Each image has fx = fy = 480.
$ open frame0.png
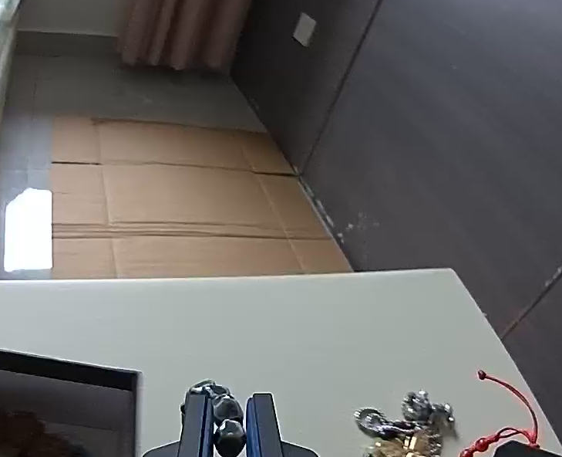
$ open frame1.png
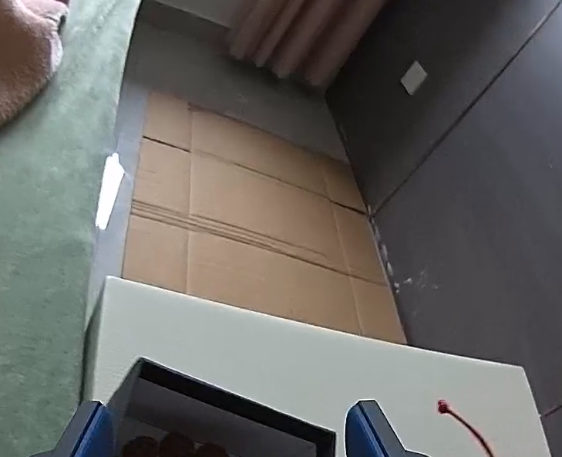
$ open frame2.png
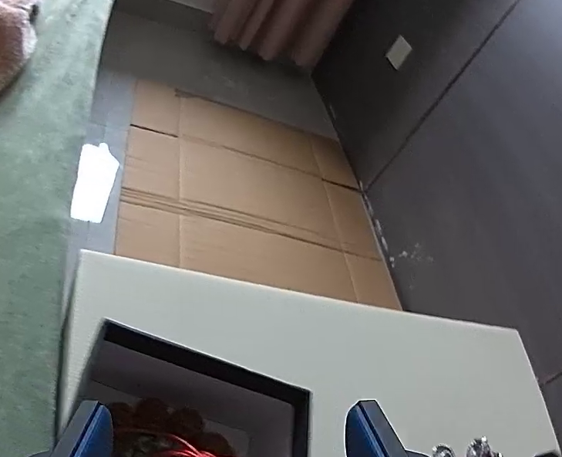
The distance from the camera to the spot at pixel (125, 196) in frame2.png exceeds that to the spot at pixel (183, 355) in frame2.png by 742 mm.
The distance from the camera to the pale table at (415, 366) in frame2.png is 353 mm.
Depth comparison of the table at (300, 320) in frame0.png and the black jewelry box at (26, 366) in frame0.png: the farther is the table.
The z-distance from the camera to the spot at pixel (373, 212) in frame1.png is 1372 mm.
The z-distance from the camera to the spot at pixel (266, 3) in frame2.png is 1442 mm.
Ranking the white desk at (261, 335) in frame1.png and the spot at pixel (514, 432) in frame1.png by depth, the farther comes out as the spot at pixel (514, 432) in frame1.png.
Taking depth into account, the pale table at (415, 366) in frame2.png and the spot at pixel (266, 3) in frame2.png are 1385 mm apart.
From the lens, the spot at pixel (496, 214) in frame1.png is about 977 mm away.
